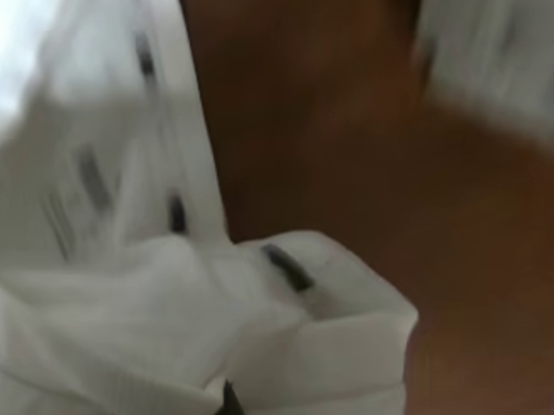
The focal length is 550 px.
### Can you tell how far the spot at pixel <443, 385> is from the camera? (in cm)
18.4 cm.

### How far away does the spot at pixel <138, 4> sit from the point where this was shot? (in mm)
178 mm.

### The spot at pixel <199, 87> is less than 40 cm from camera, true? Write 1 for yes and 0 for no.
1

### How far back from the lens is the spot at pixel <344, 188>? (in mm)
186 mm.

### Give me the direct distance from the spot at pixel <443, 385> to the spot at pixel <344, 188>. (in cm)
7.0 cm.

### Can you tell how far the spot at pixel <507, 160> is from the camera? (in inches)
7.6 in.

